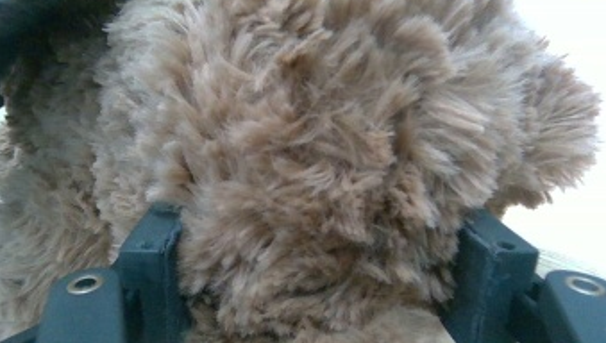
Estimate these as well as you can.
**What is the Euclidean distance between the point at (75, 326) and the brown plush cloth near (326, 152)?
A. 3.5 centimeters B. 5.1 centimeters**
B

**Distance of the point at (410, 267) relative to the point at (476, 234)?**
1.4 centimeters

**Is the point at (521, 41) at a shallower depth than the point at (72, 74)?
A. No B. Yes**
B

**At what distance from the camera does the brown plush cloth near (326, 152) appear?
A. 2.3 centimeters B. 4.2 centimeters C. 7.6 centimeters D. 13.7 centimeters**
C

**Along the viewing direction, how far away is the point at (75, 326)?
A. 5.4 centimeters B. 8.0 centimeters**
A

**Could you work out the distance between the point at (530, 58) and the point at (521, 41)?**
0.4 centimeters

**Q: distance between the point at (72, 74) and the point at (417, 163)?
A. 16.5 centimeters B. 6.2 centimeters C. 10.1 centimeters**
C

